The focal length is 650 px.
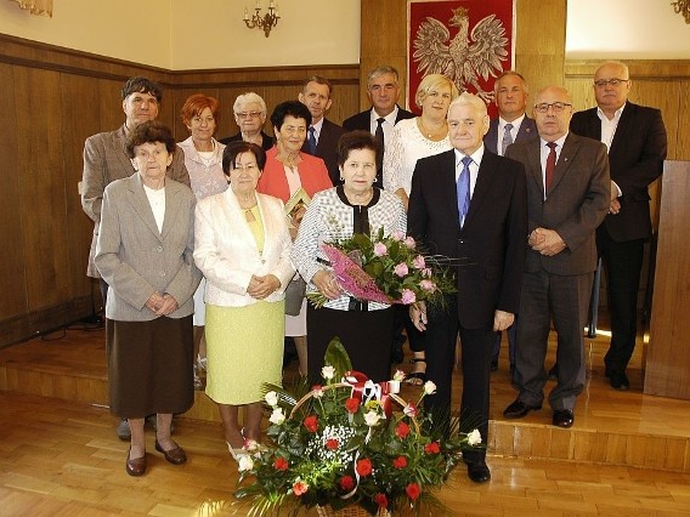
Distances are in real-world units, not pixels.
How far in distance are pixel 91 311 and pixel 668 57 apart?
555 centimetres

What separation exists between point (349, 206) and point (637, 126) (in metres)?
1.99

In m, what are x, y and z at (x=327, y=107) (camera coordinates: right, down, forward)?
(-0.11, -0.97, 4.15)

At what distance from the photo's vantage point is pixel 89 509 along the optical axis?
227cm

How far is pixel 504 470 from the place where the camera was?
328cm

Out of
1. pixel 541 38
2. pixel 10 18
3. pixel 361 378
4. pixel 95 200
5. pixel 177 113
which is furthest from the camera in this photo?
pixel 177 113

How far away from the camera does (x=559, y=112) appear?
316 centimetres

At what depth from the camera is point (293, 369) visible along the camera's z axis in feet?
13.7

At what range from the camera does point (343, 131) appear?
4.14m

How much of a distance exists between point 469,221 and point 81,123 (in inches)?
154

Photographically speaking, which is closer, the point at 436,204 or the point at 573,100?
the point at 436,204

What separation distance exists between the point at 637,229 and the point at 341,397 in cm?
234

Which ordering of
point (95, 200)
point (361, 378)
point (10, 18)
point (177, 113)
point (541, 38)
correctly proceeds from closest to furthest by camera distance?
1. point (361, 378)
2. point (95, 200)
3. point (10, 18)
4. point (541, 38)
5. point (177, 113)

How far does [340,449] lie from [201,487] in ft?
4.33

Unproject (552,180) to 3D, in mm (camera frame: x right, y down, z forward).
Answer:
(1028, -389, 3201)

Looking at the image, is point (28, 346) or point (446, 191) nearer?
point (446, 191)

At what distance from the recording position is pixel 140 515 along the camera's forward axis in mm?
2792

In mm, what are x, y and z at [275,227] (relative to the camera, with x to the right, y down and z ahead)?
(-332, -147, 3076)

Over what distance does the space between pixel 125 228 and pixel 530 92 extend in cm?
403

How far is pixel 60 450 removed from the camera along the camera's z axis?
350 cm

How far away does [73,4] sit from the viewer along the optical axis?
5.24m

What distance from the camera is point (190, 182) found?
3.61 m

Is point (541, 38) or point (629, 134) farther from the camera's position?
point (541, 38)
